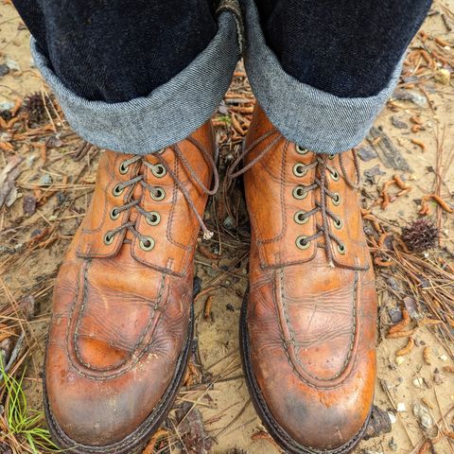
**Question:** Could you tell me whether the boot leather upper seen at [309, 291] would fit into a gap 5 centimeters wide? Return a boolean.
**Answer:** False

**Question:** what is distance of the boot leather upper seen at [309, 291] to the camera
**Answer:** 58.5 centimeters

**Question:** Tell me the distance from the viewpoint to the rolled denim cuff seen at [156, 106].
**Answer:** 51.2 centimeters

